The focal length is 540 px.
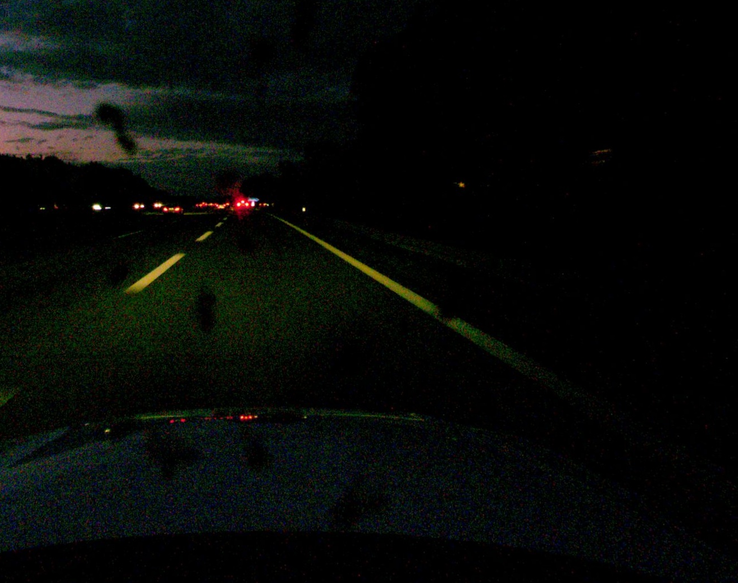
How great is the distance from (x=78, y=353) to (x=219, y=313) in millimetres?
2265

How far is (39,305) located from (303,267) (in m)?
6.09

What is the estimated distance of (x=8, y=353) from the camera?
5.15 m

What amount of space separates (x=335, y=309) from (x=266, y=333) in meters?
1.62

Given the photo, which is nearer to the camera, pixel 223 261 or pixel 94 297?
pixel 94 297

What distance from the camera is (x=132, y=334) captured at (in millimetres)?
6105

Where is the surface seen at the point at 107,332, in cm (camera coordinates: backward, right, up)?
(-616, -307, -53)

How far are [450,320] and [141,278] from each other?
6.29 metres

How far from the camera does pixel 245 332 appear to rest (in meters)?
6.33

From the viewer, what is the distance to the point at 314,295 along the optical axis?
888 centimetres

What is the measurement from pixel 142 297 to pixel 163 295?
1.69 feet

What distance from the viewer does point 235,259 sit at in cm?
1404

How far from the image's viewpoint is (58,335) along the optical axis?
19.3 ft

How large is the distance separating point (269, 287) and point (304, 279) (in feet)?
3.40

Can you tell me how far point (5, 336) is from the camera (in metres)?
5.83

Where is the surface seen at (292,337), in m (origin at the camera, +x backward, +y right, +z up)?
(-6.21, -0.85, -0.52)

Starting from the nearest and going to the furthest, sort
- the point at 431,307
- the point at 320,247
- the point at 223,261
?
the point at 431,307, the point at 223,261, the point at 320,247

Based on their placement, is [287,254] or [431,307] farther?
[287,254]

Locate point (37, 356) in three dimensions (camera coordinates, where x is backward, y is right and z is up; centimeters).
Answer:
(-508, -328, -70)

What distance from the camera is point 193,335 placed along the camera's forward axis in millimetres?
6124

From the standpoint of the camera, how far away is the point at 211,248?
56.8ft

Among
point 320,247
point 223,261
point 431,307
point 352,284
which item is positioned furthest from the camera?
point 320,247

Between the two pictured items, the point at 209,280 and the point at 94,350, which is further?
the point at 209,280
